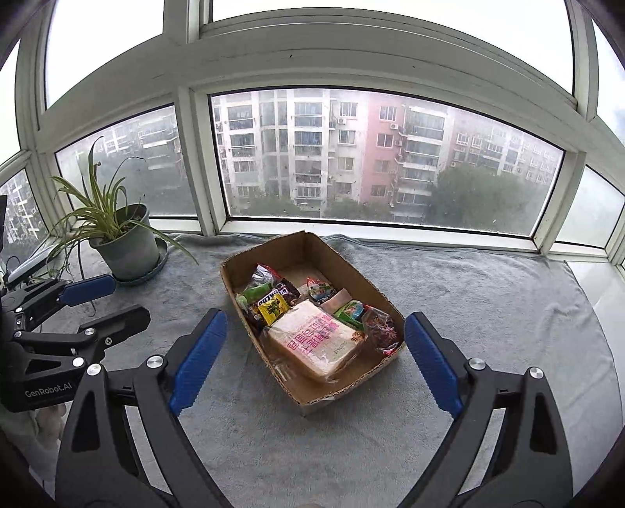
In camera coordinates, point (490, 327) has a depth of 32.0 centimeters.
The camera sees point (425, 211) at a depth of 48.7 centimeters.
With point (356, 363) set to zero depth, point (267, 290) sits at 5.8 centimeters.
The distance between the lens and point (181, 224) is 52.7 centimeters.
Measured from the camera, point (257, 303) is 32.3 centimeters away.
Measured in 3D, the distance from point (356, 363) to point (181, 224) is 49.8 centimeters.
